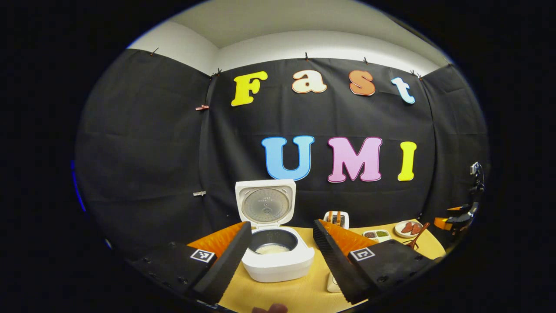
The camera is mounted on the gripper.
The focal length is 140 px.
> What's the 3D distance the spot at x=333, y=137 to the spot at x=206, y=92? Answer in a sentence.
The Euclidean distance from the spot at x=333, y=137 to the spot at x=206, y=92 measures 1.103 meters.
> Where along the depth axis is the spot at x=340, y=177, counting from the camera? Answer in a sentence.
Measured from the camera, the spot at x=340, y=177 is 0.766 meters away.
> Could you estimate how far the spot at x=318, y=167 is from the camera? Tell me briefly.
The spot at x=318, y=167 is at a depth of 0.797 meters.
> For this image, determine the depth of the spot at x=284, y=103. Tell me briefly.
The depth at the spot at x=284, y=103 is 0.840 meters.
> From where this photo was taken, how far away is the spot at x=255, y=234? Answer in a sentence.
From the lens, the spot at x=255, y=234 is about 0.506 meters away.
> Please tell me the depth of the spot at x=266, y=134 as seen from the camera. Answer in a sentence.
Relative to the camera, the spot at x=266, y=134 sits at a depth of 0.866 meters.
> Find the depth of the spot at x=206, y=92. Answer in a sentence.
From the viewpoint of this photo, the spot at x=206, y=92 is 0.956 meters away.
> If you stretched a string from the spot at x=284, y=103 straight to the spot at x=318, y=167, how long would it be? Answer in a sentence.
The direct distance between the spot at x=284, y=103 and the spot at x=318, y=167 works out to 0.507 meters.
